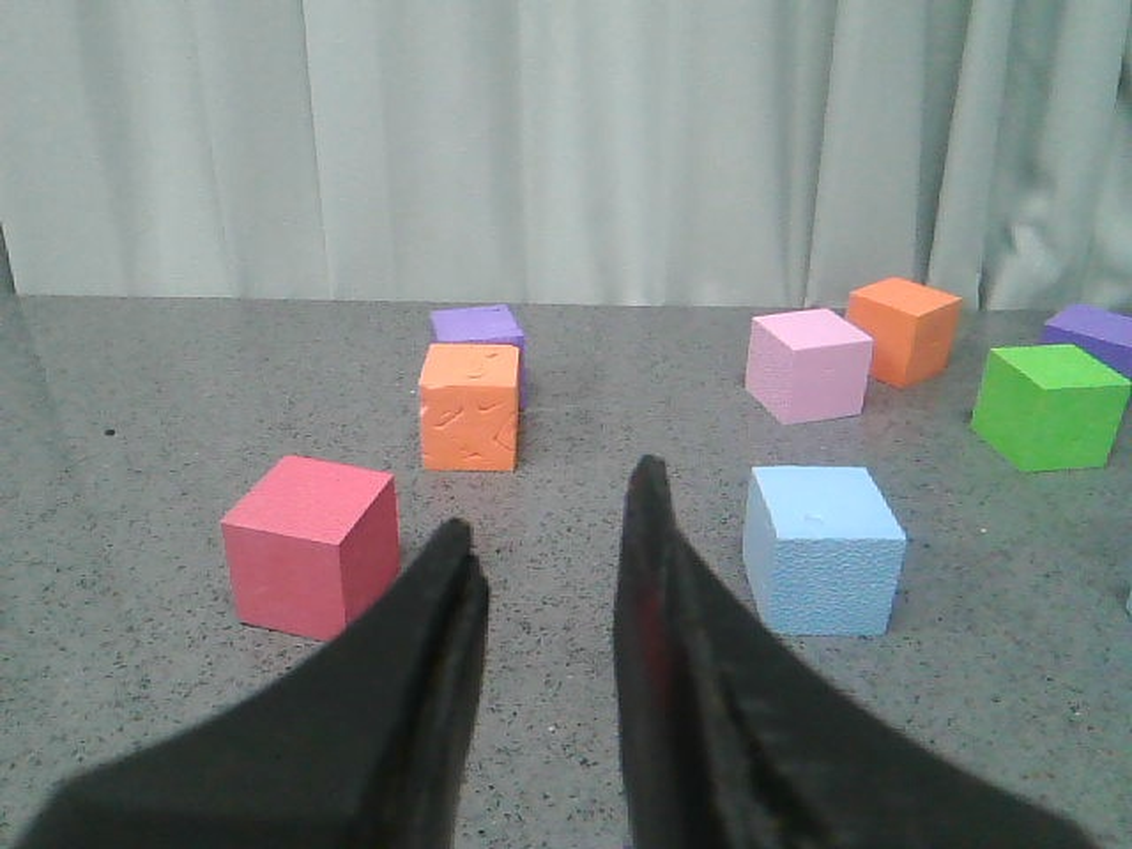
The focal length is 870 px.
Find the true width of the blue block at (823, 538). 8.3cm.
Depth reading at the blue block at (823, 538)? 40.2cm.
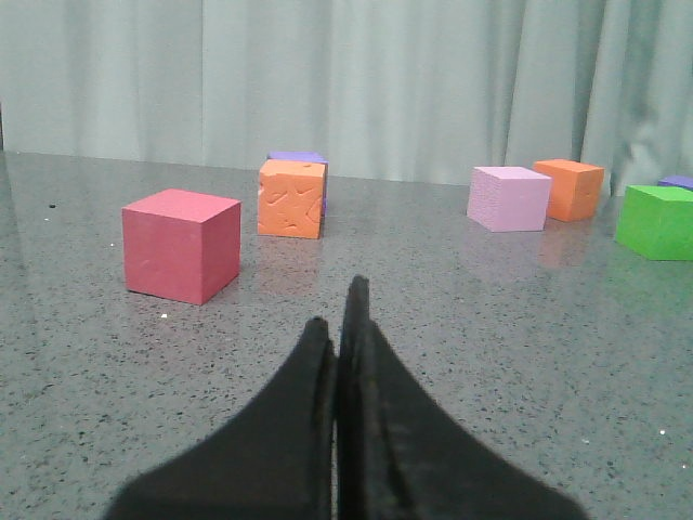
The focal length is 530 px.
Find the true width of the red cube at (181, 235). 8.1cm.
Depth reading at the red cube at (181, 235)? 35.2cm.
